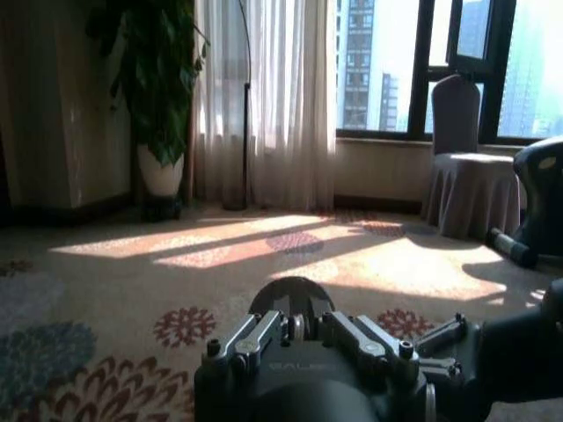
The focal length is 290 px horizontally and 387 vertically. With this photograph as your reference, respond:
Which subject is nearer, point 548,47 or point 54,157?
point 54,157

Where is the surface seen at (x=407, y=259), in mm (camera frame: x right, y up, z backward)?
(693, -194, -1617)

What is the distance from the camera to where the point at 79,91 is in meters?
1.898

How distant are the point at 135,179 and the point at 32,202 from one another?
27.27 inches

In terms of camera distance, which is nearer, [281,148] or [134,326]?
[134,326]

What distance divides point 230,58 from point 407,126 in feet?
5.197

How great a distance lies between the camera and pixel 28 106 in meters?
1.819

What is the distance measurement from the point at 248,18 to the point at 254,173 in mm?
943

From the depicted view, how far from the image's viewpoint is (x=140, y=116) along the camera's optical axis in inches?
72.59

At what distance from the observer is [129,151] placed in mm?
2401

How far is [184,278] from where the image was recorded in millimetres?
1340

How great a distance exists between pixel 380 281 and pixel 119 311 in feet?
3.687

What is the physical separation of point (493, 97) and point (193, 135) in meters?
2.614

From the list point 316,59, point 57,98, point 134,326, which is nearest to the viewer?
point 134,326

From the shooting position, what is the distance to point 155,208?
2138mm

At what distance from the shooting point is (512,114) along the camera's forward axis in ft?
8.124

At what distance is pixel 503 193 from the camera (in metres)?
1.873

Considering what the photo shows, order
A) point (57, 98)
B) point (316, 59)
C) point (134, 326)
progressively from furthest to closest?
point (316, 59) → point (57, 98) → point (134, 326)

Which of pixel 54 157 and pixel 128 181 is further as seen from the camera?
pixel 128 181

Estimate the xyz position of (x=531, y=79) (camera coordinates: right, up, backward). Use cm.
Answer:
(207.1, 84.6, -239.5)

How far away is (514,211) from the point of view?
187.5 cm

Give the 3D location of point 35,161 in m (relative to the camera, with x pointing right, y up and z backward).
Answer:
(-1.659, 0.262, -1.894)

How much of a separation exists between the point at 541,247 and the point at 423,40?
145.7 cm
